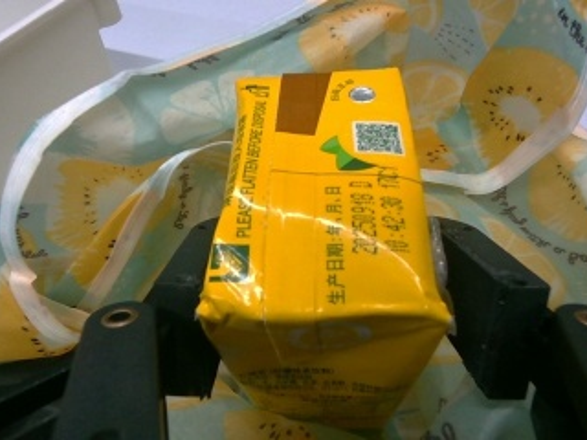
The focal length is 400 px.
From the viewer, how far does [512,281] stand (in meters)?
0.068

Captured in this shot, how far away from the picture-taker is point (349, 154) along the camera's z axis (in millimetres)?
69

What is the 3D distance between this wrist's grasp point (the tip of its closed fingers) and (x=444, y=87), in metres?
0.097

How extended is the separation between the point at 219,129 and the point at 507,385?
0.097m

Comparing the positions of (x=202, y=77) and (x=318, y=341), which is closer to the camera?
(x=318, y=341)

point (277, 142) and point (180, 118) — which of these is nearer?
point (277, 142)

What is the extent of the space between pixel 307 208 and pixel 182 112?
7.1 centimetres

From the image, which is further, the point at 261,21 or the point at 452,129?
the point at 261,21

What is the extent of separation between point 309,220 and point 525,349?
0.152ft

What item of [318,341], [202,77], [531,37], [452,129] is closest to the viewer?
[318,341]

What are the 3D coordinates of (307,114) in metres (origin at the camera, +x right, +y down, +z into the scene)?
(0.003, -0.020, 0.074)

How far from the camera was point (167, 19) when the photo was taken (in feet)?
1.120

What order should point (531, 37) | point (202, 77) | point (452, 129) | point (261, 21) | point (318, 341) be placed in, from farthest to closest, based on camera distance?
point (261, 21) → point (452, 129) → point (531, 37) → point (202, 77) → point (318, 341)

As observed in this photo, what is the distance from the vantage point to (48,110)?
0.207 metres

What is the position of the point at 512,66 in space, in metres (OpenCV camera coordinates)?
(0.084, -0.059, 0.152)

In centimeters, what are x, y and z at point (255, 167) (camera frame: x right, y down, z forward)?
(-0.7, -0.9, 6.9)

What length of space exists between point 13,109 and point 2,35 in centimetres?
3.3

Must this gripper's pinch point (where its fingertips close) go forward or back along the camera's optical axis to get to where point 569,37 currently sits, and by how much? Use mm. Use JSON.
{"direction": "forward", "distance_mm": 21}

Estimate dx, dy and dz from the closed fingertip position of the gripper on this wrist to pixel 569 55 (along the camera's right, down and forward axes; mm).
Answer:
(86, -63, 23)

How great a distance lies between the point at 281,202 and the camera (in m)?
0.065

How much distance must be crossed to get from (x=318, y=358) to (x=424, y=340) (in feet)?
0.058

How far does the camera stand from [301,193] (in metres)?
0.066

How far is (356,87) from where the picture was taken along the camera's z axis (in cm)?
7.8

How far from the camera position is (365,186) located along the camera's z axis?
0.065 metres

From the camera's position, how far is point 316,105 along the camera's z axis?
7.5 centimetres

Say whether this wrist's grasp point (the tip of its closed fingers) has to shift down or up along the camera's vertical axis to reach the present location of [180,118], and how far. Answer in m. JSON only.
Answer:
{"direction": "up", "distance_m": 0.037}

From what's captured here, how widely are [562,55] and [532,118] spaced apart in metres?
0.023
